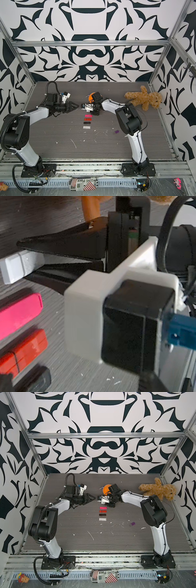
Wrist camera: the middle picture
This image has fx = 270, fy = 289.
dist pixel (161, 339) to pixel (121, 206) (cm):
11.8
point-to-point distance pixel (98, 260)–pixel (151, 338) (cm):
9.2
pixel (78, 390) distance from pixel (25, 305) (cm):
12.3
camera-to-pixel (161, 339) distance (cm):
11.1
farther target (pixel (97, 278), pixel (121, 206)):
pixel (121, 206)
